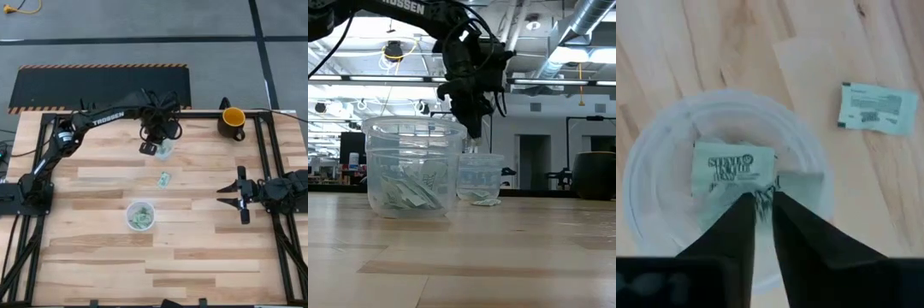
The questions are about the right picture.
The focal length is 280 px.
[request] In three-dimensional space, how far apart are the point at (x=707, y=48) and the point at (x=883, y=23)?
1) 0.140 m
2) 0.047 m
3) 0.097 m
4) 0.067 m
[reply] 1) 0.140 m
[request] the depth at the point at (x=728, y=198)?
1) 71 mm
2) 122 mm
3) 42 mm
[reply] 2) 122 mm
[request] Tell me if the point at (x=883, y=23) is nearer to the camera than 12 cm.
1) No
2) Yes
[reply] 1) No
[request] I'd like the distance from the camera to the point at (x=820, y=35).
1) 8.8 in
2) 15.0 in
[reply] 1) 8.8 in
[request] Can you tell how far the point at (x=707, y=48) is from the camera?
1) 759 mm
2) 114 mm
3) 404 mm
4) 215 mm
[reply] 4) 215 mm
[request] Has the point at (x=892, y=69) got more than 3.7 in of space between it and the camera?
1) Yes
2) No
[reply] 1) Yes
